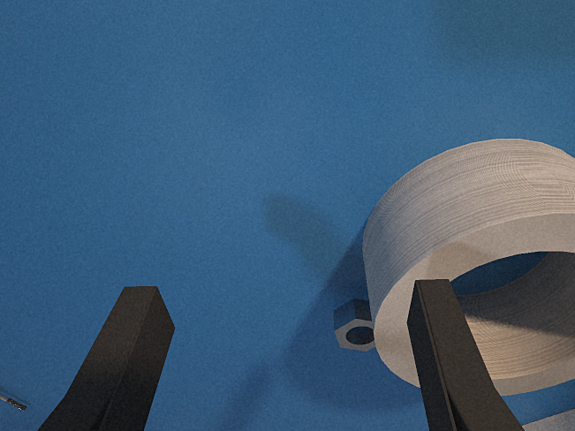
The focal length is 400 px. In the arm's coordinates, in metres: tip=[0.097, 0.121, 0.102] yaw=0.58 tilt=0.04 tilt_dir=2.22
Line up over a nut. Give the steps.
Nut: at (351, 319)
Where the gripper would land: (297, 175)
Error right in the image ≈ 0.023 m
Error up in the image ≈ -0.078 m
Image right, in the arm's axes = (cos(yaw), sin(yaw)) = (cos(0.58), sin(0.58)) = (0.836, 0.548)
Image up, in the arm's axes = (-sin(yaw), cos(yaw)) = (-0.548, 0.836)
Move = error right × image right + error up × image up = 0.023 × (0.836, 0.548) + (-0.078) × (-0.548, 0.836) = (0.062, -0.053) m
Goal = tip + move = (0.097, 0.121) + (0.062, -0.053) = (0.159, 0.068) m
Distance to move = √(0.062² + (-0.053)²) = 0.082 m
Lined up before moving (within 0.02 m)? 0.082 ≥ 0.02, so no
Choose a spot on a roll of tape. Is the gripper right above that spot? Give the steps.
Roll of tape: at (492, 222)
Where the gripper would land: (297, 175)
Error right in the image ≈ 0.061 m
Error up in the image ≈ 0.011 m, after correcting for the viewing angle (in raw pixels, the point is below the landing spot)
Image right, in the arm's axes = (cos(yaw), sin(yaw)) = (cos(0.58), sin(0.58)) = (0.836, 0.548)
Image up, in the arm's axes = (-sin(yaw), cos(yaw)) = (-0.548, 0.836)
Move = error right × image right + error up × image up = 0.061 × (0.836, 0.548) + 0.011 × (-0.548, 0.836) = (0.045, 0.043) m
Goal = tip + move = (0.097, 0.121) + (0.045, 0.043) = (0.142, 0.164) m
Distance to move = √(0.045² + 0.043²) = 0.062 m
Lined up (within 0.02 m)? 0.062 ≥ 0.02, so no
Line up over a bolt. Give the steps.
Bolt: at (12, 402)
Where the gripper would land: (297, 175)
Error right in the image ≈ -0.203 m
Error up in the image ≈ -0.171 m
Image right, in the arm's axes = (cos(yaw), sin(yaw)) = (cos(0.58), sin(0.58)) = (0.836, 0.548)
Image up, in the arm's axes = (-sin(yaw), cos(yaw)) = (-0.548, 0.836)
Move = error right × image right + error up × image up = -0.203 × (0.836, 0.548) + (-0.171) × (-0.548, 0.836) = (-0.076, -0.254) m
Goal = tip + move = (0.097, 0.121) + (-0.076, -0.254) = (0.021, -0.133) m
Distance to move = √((-0.076)² + (-0.254)²) = 0.265 m
Lined up before moving (within 0.02 m)? 0.265 ≥ 0.02, so no
